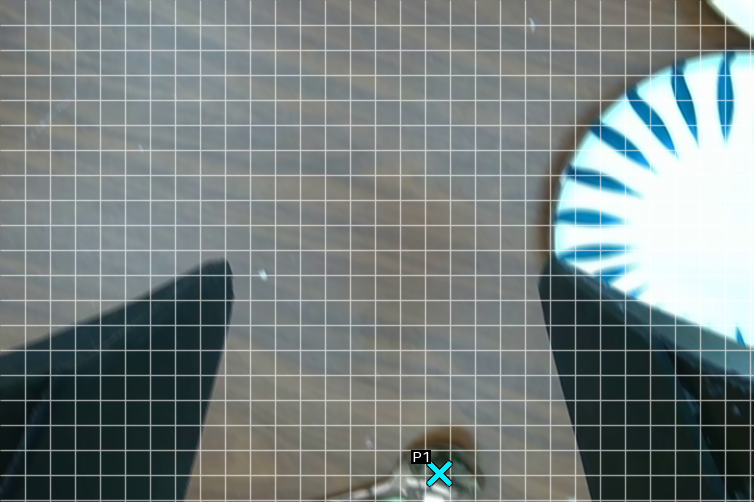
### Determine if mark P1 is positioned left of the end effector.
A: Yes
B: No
B

